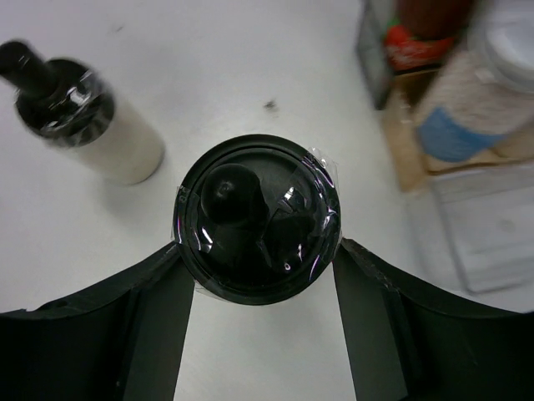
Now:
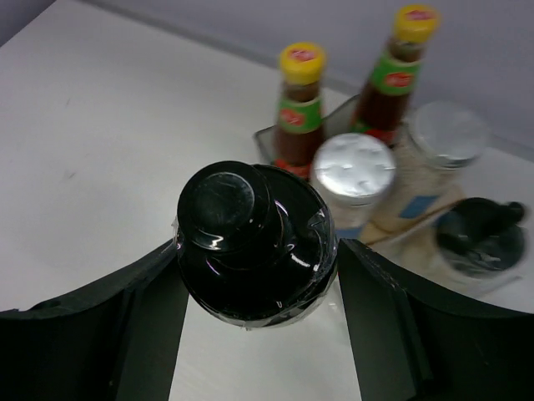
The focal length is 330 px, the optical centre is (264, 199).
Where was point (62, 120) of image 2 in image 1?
out of view
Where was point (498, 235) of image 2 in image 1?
out of view
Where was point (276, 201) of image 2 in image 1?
moved
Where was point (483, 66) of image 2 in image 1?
out of view
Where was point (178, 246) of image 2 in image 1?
on the gripper
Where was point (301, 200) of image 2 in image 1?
moved
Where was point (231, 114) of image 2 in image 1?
out of view
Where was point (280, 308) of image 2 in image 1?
moved
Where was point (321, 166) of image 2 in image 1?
[503, 18]
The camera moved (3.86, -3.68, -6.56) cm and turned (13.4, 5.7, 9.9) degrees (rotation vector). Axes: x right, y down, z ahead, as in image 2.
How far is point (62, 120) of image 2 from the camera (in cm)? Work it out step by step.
Same point in image 1: out of view, so can't triangulate
Estimated depth ≈ 47.0 cm
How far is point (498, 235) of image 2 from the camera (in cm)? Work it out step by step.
Same point in image 1: out of view, so can't triangulate
Estimated depth ≈ 24.7 cm
